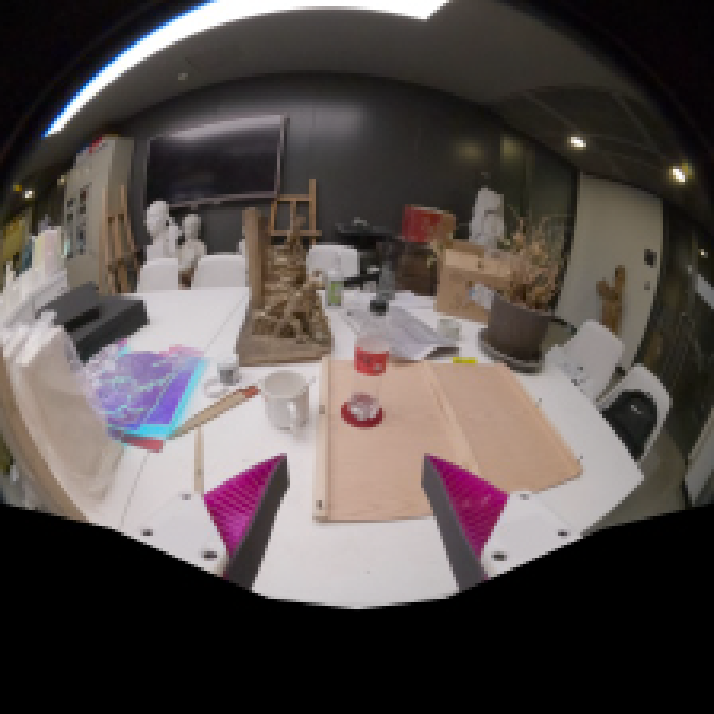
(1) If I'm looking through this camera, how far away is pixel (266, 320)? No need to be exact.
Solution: 76 cm
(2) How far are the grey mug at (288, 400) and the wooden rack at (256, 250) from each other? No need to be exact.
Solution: 44 cm
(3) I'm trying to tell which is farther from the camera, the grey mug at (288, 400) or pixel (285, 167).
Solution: Pixel (285, 167)
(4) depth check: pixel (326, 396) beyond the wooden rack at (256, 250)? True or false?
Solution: False
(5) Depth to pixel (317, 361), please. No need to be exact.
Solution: 73 cm
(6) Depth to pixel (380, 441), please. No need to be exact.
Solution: 51 cm
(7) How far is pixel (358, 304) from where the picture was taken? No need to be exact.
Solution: 111 cm
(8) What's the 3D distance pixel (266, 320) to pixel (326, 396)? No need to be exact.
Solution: 32 cm
